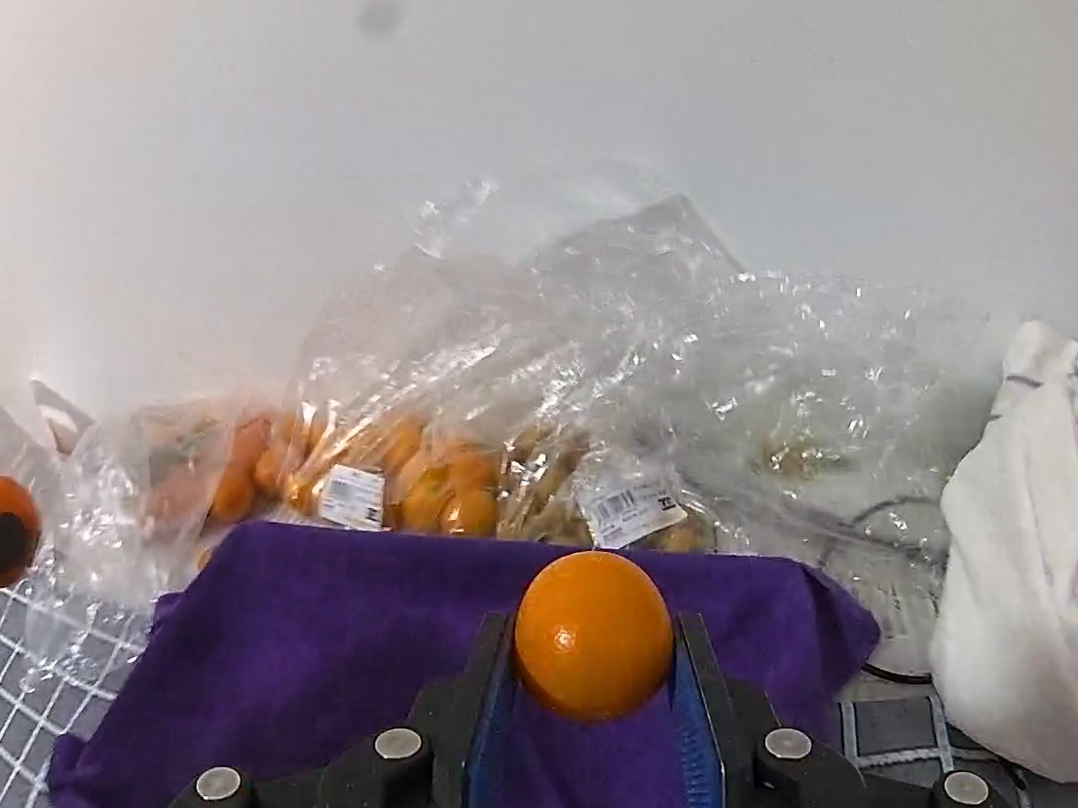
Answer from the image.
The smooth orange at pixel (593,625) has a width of 1 in.
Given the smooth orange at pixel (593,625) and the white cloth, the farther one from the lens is the white cloth.
